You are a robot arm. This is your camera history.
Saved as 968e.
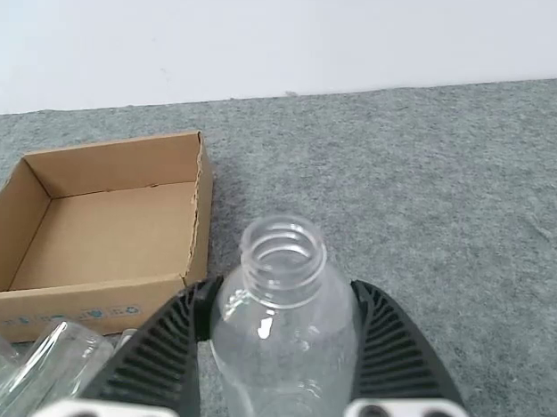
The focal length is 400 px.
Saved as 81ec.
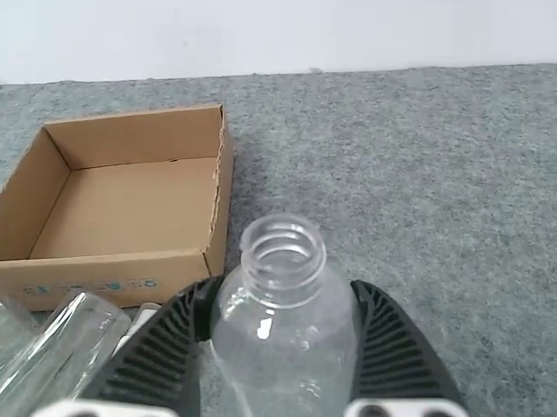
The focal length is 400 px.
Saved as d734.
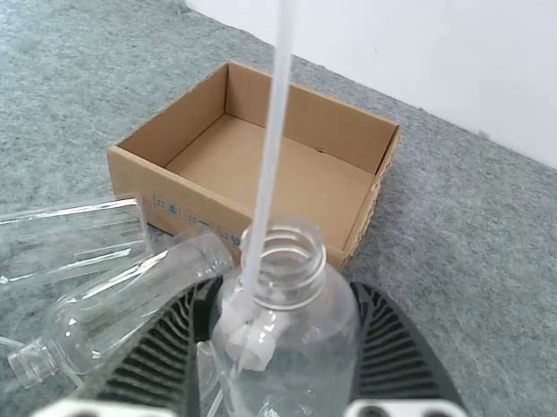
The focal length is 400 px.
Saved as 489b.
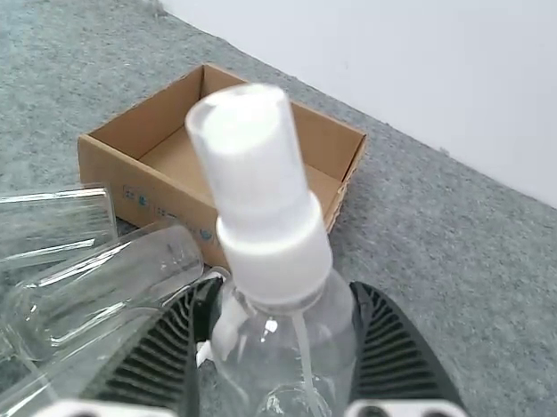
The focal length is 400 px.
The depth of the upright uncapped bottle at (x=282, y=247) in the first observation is 110 millimetres.
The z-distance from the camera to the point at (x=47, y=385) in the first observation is 233 millimetres.
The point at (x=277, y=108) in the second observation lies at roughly 424 millimetres from the camera.
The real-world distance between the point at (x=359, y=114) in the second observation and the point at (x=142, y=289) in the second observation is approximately 265 millimetres.
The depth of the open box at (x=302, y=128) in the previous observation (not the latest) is 359 millimetres.
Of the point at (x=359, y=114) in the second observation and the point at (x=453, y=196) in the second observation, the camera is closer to the point at (x=453, y=196) in the second observation.
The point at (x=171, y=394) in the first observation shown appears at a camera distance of 83 millimetres.
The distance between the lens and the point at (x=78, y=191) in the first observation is 382 millimetres.
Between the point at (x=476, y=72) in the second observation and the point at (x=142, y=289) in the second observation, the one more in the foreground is the point at (x=142, y=289) in the second observation.
